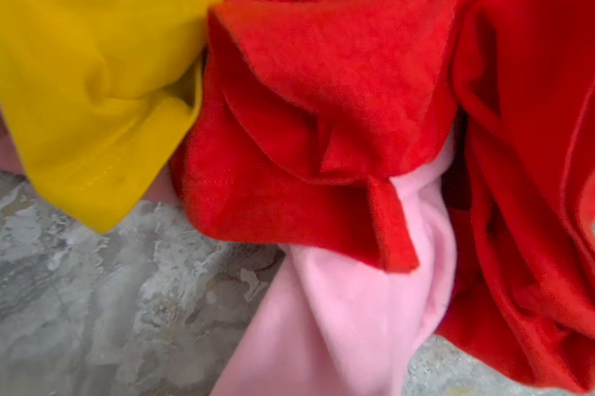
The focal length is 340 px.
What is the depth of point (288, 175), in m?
0.117
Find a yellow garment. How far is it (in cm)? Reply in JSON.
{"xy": [87, 2], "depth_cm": 10.1}
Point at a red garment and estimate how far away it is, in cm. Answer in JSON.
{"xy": [582, 27], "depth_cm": 9.0}
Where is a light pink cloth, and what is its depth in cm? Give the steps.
Position in the image: (329, 325)
Edge pixels: (259, 309), (401, 387)
Size in pixels = √((401 − 259)² + (387 − 309)²) = 162 px
Real size ≈ 5.4 cm
Distance from the camera = focal length × real size / size in pixels = 340 × 5.4 / 162 = 11.3 cm
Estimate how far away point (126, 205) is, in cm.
12.4
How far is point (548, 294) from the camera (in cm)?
11.5
